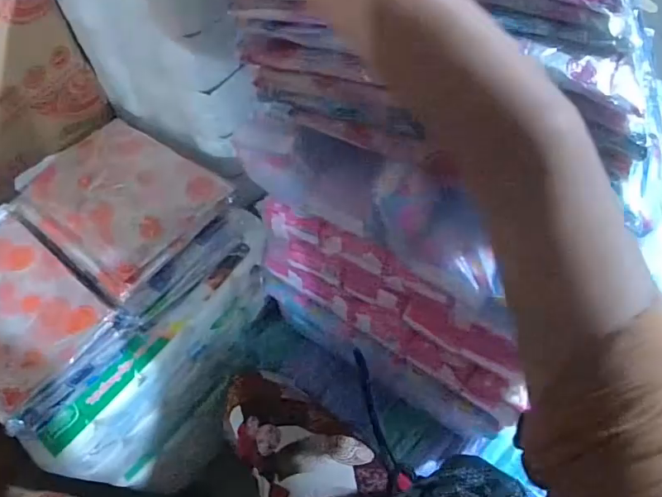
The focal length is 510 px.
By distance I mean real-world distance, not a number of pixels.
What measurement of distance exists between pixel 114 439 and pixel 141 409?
0.063 metres

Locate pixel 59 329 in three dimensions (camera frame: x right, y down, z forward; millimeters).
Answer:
(-338, 112, 578)

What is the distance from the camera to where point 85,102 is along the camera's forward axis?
80.5 cm

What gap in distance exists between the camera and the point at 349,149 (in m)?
0.499

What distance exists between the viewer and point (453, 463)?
0.435 m

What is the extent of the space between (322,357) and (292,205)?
0.990 feet

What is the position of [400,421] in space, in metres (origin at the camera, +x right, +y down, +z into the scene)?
(0.109, 0.237, 0.681)

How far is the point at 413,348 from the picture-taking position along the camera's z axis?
0.612 meters

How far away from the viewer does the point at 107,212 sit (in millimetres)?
642

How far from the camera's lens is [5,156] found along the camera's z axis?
72.6cm

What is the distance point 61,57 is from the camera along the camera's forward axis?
2.367 feet

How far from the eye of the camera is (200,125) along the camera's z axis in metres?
0.694

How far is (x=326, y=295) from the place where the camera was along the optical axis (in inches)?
26.09

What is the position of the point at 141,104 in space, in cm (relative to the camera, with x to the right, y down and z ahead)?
(-29.8, -23.1, 74.7)
